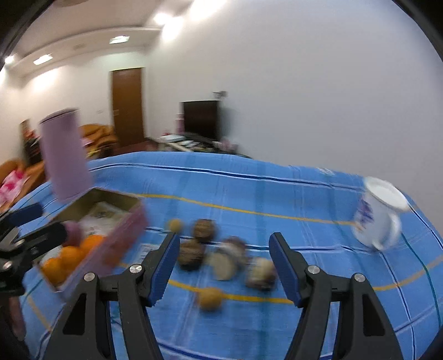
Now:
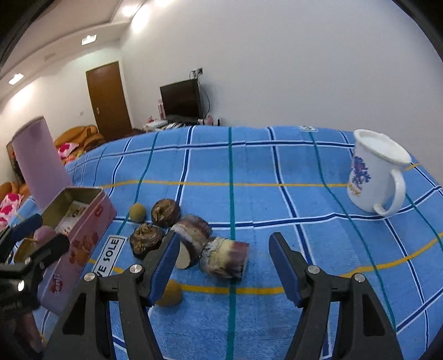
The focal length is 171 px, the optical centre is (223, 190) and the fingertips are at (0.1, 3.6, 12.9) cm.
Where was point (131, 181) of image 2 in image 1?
[165, 195]
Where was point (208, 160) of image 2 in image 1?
[241, 189]
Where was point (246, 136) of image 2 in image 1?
[275, 173]
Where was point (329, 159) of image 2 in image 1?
[342, 200]
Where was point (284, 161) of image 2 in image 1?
[306, 199]
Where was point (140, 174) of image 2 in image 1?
[175, 190]
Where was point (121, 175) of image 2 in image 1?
[154, 187]
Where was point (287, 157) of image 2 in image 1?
[308, 195]
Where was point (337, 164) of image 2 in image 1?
[349, 206]
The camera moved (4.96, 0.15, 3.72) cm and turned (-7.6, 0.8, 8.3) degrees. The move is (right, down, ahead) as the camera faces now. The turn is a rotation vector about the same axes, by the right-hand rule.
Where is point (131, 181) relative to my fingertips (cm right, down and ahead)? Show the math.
Match in image 1: (165, 195)
Lens distortion: too large to triangulate
Depth by eye ≈ 27.6 cm
Right of the camera ≈ -16.7 cm
Down from the camera ≈ -1.7 cm
From the fingertips = (right, down, depth) − fingertips = (-16.7, -1.7, 27.6) − (0.1, 3.6, 12.9) = (-16.8, -5.3, 14.7) cm
Is that point where the fingertips would close? no
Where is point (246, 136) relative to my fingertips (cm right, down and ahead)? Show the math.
Match in image 1: (275, 173)
Lens distortion: small
Without the rotation = (275, 173) rotated by (7.6, -0.8, -8.3) degrees = (269, 142)
Disparity in x = 269 − 246 = 23 px
Pixels from centre = 269 − 223 = 46 px
Depth = (focal length × move right − pixels from centre × move ahead) ÷ disparity = (171 × 4.96 − 46 × 3.72) ÷ 23 = (848.16 − 171.12) ÷ 23 = 677.04 ÷ 23 = 29.4 cm
Right of the camera ≈ 4.0 cm
Down from the camera ≈ -9.7 cm
From the fingertips = (right, down, depth) − fingertips = (4.0, -9.7, 29.4) − (0.1, 3.6, 12.9) = (3.9, -13.3, 16.5) cm
Is that point where the fingertips would close? no
